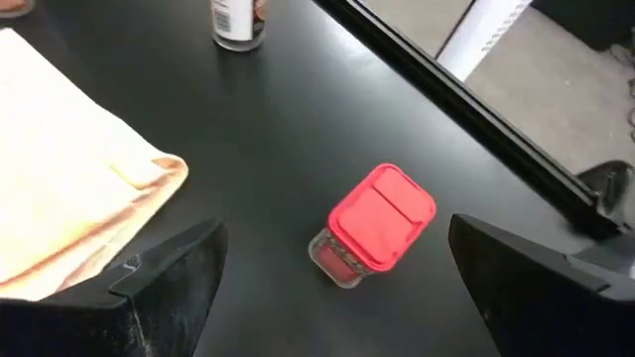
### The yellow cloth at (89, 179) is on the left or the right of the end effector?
Left.

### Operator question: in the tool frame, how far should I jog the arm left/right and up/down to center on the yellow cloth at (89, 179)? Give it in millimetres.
167 millimetres left; 25 millimetres down.

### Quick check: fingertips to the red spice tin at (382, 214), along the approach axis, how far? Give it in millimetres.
83 millimetres.

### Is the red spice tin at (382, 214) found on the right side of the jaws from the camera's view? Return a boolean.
True

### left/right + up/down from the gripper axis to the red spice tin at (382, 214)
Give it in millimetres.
31 millimetres right; 37 millimetres down.

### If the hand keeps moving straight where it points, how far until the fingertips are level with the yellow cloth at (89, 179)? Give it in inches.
4.4 inches.

